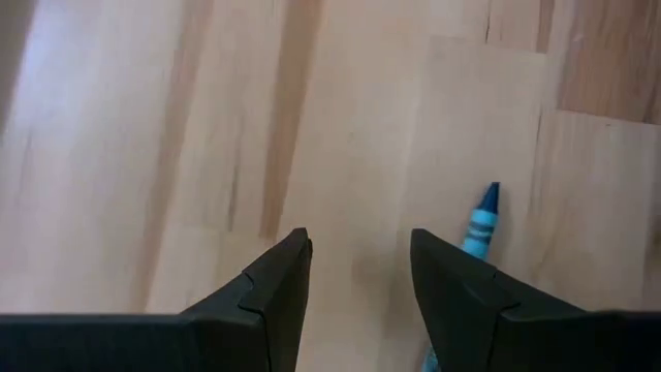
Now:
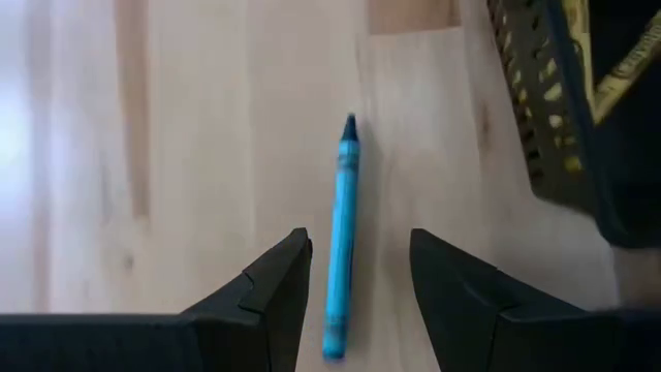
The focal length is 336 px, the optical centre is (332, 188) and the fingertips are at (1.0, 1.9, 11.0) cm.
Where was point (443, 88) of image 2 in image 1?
[622, 187]
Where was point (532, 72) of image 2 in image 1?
out of view
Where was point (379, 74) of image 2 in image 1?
[556, 153]
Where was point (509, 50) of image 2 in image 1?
out of view
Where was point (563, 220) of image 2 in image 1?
out of view
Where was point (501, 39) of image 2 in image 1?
out of view
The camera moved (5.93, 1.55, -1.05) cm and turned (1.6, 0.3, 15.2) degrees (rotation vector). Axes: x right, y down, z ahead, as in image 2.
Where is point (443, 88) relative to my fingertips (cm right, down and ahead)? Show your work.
In image 1: (622, 187)
Lens distortion: small
Corrected for the turn = (622, 187) rotated by (-1.6, -0.3, -15.2) degrees = (609, 121)
Shift in x = 609 − 443 = 166 px
Pixels from centre = 609 − 332 = 277 px
Depth = (focal length × move right − pixels from centre × move ahead) / shift = (336 × 5.93 − 277 × (-1.05)) / 166 = (1992.48 − (-290.85)) / 166 = 2283.33 / 166 = 13.8 cm
Right of the camera = (x − centre x) × depth / focal length = (443 − 332) × 13.8 / 336 = 4.6 cm
Down from the camera = (y − centre y) × depth / focal length = (88 − 188) × 13.8 / 336 = -4.1 cm
From the fingertips = (right, down, depth) − fingertips = (4.6, -4.1, 13.8) − (1.0, 1.9, 11.0) = (3.6, -6.0, 2.8) cm
Between the fingers? no
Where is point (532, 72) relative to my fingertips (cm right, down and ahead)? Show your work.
In image 1: out of view, so can't triangulate
Depth by eye ≈ 10.3 cm
Right of the camera = (x − centre x) × depth / focal length = (532 − 332) × 10.3 / 336 = 6.1 cm
Down from the camera = (y − centre y) × depth / focal length = (72 − 188) × 10.3 / 336 = -3.6 cm
From the fingertips = (right, down, depth) − fingertips = (6.1, -3.6, 10.3) − (1.0, 1.9, 11.0) = (5.1, -5.5, -0.7) cm
Between the fingers? no
